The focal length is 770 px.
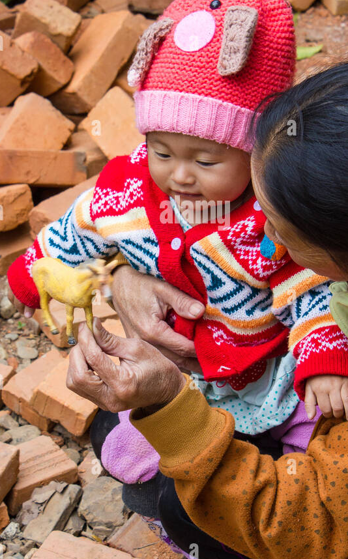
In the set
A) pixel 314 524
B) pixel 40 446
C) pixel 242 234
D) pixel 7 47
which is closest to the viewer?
pixel 314 524

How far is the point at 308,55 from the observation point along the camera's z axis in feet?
14.8

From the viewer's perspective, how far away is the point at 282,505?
1.64 metres

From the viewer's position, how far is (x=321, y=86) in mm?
1498

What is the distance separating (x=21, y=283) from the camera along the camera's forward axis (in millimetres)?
2384

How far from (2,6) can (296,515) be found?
413 cm

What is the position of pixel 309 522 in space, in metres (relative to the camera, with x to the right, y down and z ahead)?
(0.29, 0.51, 1.66)

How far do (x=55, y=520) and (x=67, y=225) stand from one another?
3.30 ft

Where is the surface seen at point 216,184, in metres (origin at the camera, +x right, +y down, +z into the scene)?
(0.11, -0.24, 1.95)

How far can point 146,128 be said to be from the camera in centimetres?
198

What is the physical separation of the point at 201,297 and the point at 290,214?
0.74 m

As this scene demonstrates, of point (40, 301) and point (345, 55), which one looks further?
point (40, 301)

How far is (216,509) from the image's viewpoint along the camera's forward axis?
1.70 metres

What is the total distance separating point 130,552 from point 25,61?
8.14 feet

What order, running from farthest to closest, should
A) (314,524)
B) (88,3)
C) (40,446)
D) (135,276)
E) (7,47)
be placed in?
1. (88,3)
2. (7,47)
3. (40,446)
4. (135,276)
5. (314,524)

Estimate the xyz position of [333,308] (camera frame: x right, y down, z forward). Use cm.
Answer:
(37, 7, 177)

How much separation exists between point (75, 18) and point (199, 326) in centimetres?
255

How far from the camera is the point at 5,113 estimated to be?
3.96 m

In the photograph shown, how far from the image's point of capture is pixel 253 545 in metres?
1.70

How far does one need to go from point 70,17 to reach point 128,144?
89cm

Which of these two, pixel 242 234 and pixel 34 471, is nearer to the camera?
pixel 242 234

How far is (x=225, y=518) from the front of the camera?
5.59ft

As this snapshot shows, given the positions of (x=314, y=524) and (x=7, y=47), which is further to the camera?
(x=7, y=47)
